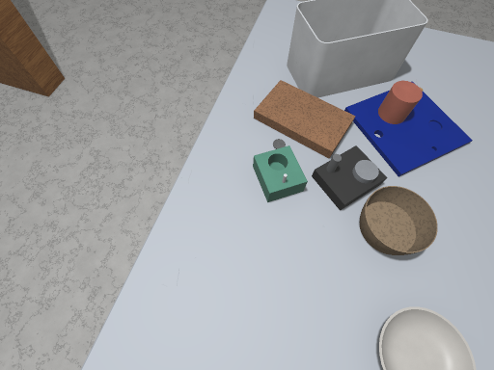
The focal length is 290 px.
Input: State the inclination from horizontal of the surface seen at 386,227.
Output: 0 deg
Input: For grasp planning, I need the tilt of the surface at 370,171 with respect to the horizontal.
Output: 0 deg
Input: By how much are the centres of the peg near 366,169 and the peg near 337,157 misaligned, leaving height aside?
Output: 5.1cm
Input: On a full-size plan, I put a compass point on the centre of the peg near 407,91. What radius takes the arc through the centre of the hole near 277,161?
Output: 24.0cm
